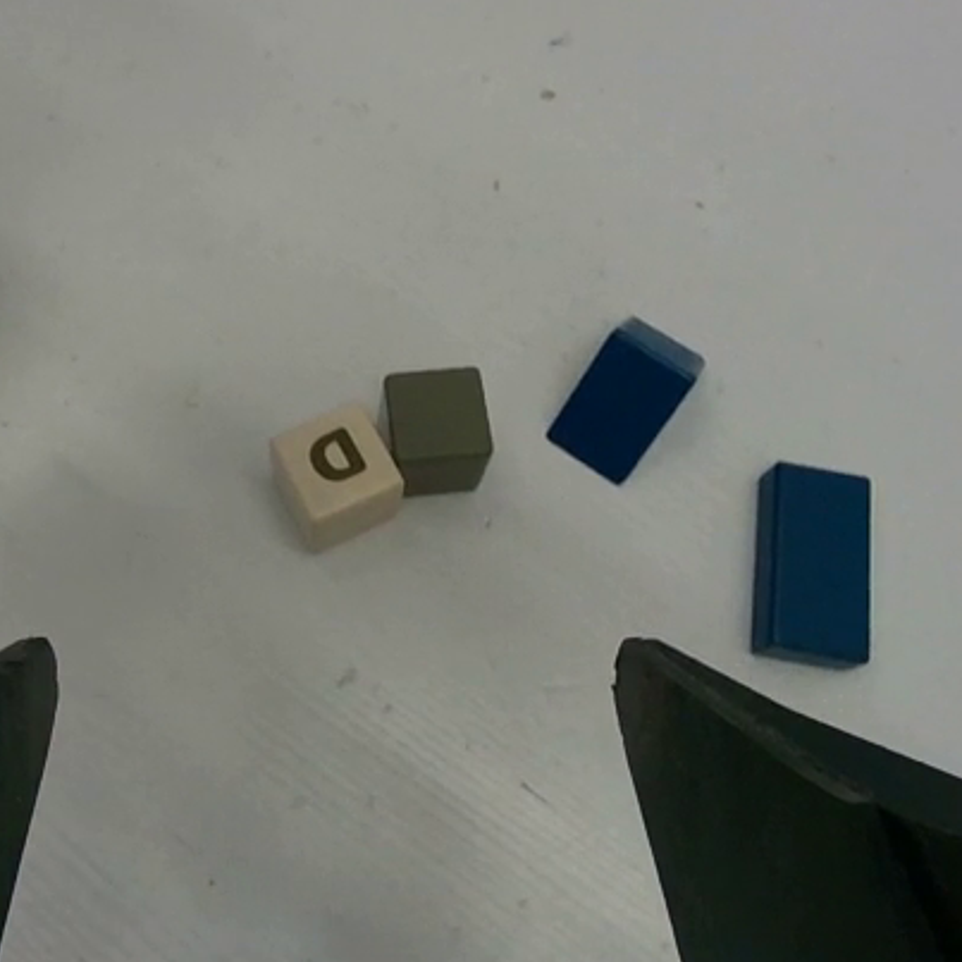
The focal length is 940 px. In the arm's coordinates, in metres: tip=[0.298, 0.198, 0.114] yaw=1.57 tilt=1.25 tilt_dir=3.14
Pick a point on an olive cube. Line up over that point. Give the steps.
Olive cube: at (435, 407)
Where the gripper would land: (336, 750)
Offset right in the image ≈ 0.028 m
Offset up in the image ≈ 0.094 m
Image right, in the arm's axes = (cos(yaw), sin(yaw)) = (cos(1.57), sin(1.57)) = (0.001, 1.000)
Image up, in the arm's axes = (-sin(yaw), cos(yaw)) = (-1.000, 0.001)
Move = offset right × image right + offset up × image up = 0.028 × (0.001, 1.000) + 0.094 × (-1.000, 0.001) = (-0.094, 0.028) m
New position = tip + move = (0.298, 0.198) + (-0.094, 0.028) = (0.204, 0.226) m
Length of the move = √((-0.094)² + 0.028²) = 0.098 m
Lined up before moving (within 0.02 m)? 0.098 ≥ 0.02, so no
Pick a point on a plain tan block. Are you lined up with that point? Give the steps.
Plain tan block: at (335, 466)
Where the gripper would land: (336, 750)
Offset right in the image ≈ -0.001 m
Offset up in the image ≈ 0.075 m
Image right, in the arm's axes = (cos(yaw), sin(yaw)) = (cos(1.57), sin(1.57)) = (0.001, 1.000)
Image up, in the arm's axes = (-sin(yaw), cos(yaw)) = (-1.000, 0.001)
Move = offset right × image right + offset up × image up = -0.001 × (0.001, 1.000) + 0.075 × (-1.000, 0.001) = (-0.075, -0.001) m
New position = tip + move = (0.298, 0.198) + (-0.075, -0.001) = (0.223, 0.197) m
Length of the move = √((-0.075)² + (-0.001)²) = 0.075 m
Lined up (within 0.02 m)? 0.075 ≥ 0.02, so no
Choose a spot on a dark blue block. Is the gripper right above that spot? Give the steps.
Dark blue block: at (812, 512)
Where the gripper would land: (336, 750)
Offset right in the image ≈ 0.142 m
Offset up in the image ≈ 0.069 m
Image right, in the arm's axes = (cos(yaw), sin(yaw)) = (cos(1.57), sin(1.57)) = (0.001, 1.000)
Image up, in the arm's axes = (-sin(yaw), cos(yaw)) = (-1.000, 0.001)
Move = offset right × image right + offset up × image up = 0.142 × (0.001, 1.000) + 0.069 × (-1.000, 0.001) = (-0.069, 0.142) m
New position = tip + move = (0.298, 0.198) + (-0.069, 0.142) = (0.229, 0.340) m
Length of the move = √((-0.069)² + 0.142²) = 0.158 m
Lined up (within 0.02 m)? 0.158 ≥ 0.02, so no
